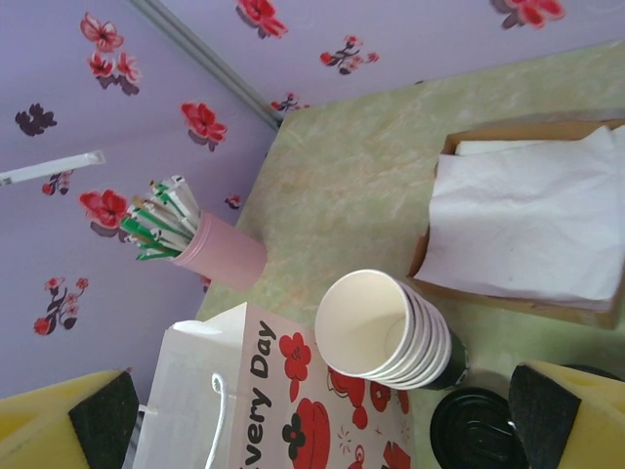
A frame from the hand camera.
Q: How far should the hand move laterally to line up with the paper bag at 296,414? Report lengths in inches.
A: 0.7 left
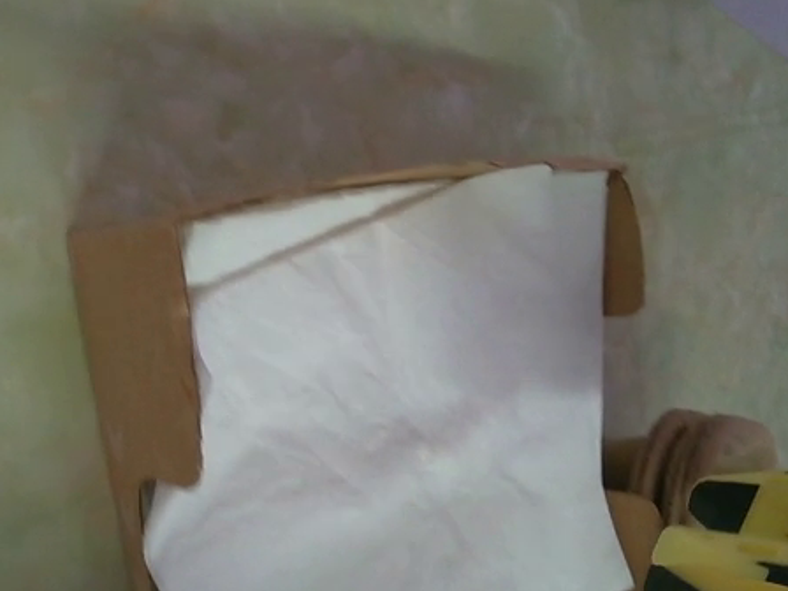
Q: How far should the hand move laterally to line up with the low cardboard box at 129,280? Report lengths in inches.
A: 1.6 left
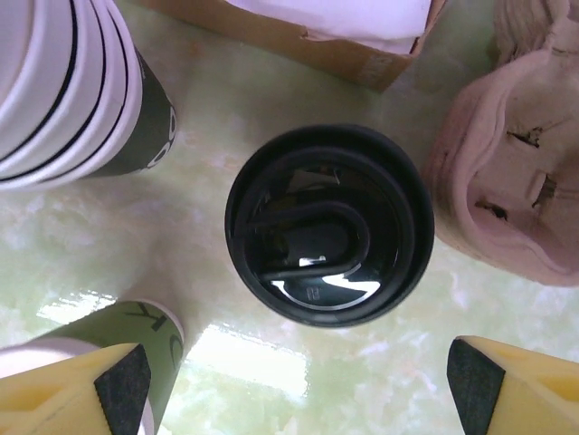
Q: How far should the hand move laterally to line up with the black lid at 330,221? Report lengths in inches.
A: 0.5 right
